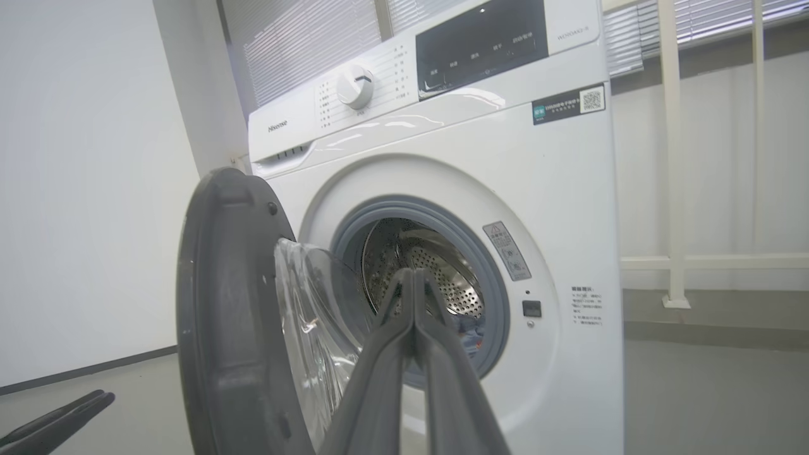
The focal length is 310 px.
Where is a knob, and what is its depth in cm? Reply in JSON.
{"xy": [355, 81], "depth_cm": 41.8}
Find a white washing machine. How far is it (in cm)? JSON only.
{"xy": [439, 143], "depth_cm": 38.0}
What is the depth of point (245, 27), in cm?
194.3
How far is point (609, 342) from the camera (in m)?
0.331
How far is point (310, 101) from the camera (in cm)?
49.1
